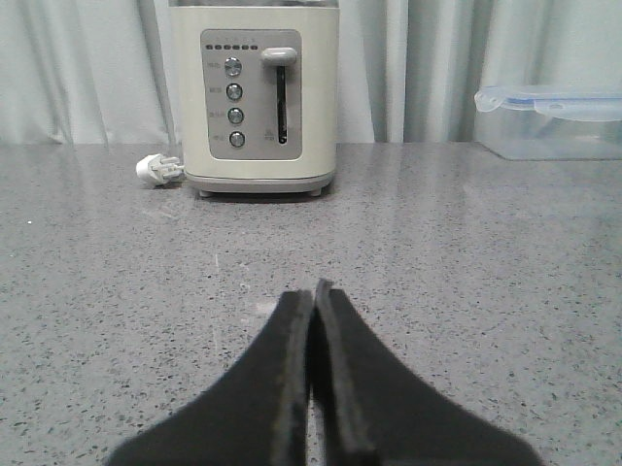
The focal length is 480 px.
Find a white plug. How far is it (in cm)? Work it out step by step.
Location: (156, 169)
Edge pixels: (151, 154), (167, 183)
Span in pixels = √((167 − 151)² + (183 − 154)²) = 33 px
Actual span ≈ 3.3 cm
Distance = focal length × actual span / span in pixels = 480 × 3.3 / 33 = 48.0 cm
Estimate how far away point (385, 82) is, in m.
0.673
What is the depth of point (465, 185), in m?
0.504
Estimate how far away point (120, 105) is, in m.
0.665
